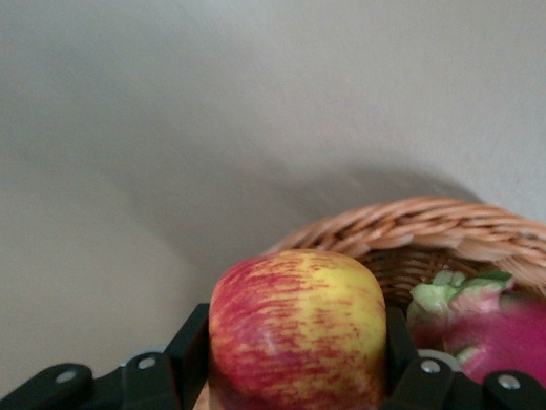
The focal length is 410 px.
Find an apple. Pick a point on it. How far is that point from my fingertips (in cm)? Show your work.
Where the fingertips would meet: at (299, 340), depth ≈ 16.4 cm
Apple: at (297, 340), depth ≈ 11.6 cm
Ahead = object depth - fingertip depth = 11.6 - 16.4 = -4.8 cm
Right of the fingertips ≈ 0.3 cm
Down from the fingertips ≈ -1.8 cm
Straight-line distance = √(ahead² + right² + down²) = √((-4.8)² + 0.3² + (-1.8)²) = 5.1 cm
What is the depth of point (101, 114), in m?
0.255
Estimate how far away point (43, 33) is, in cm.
25.1
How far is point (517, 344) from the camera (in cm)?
16.1
